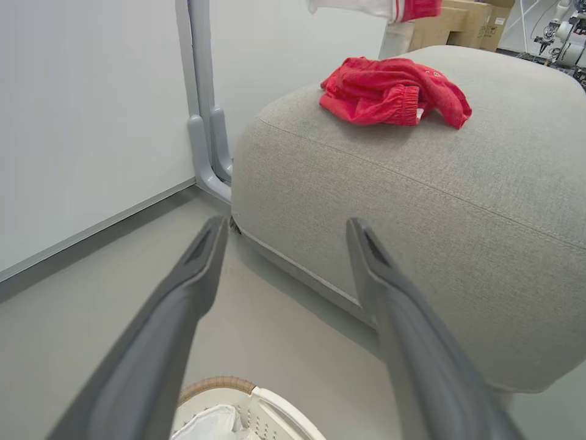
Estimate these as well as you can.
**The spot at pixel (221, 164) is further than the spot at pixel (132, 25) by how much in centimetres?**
30.9 centimetres

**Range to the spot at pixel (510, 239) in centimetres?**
32.0 centimetres

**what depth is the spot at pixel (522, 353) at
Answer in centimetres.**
34.9 centimetres

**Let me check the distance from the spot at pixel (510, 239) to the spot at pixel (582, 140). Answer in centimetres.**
25.0 centimetres

